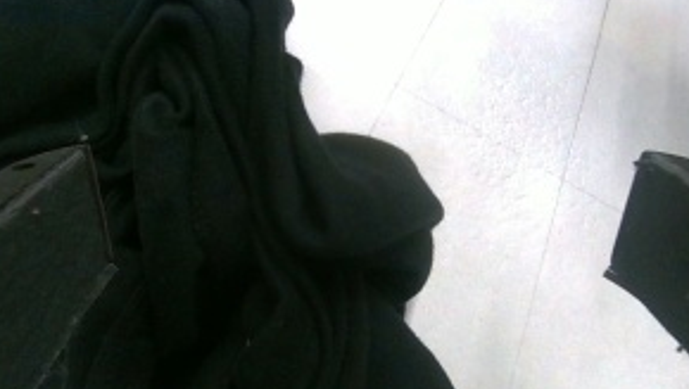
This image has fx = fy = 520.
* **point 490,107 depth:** 10.3 in.
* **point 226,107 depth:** 5.3 in.
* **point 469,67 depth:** 10.7 in.
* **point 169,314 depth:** 5.1 in.
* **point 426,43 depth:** 10.7 in.
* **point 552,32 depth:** 12.1 in.
